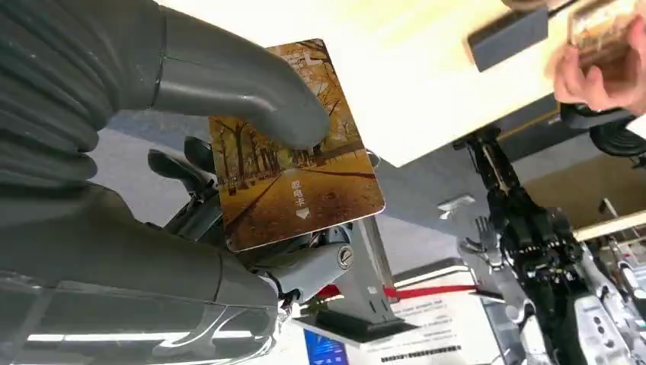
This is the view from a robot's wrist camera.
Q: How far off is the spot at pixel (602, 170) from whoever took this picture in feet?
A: 7.9 ft
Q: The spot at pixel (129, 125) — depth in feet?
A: 4.9 ft
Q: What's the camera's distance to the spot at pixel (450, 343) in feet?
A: 21.9 ft
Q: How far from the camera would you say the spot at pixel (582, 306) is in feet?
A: 5.1 ft
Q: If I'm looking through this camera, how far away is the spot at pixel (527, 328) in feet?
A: 5.0 ft
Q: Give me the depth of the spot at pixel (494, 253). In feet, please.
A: 5.6 ft
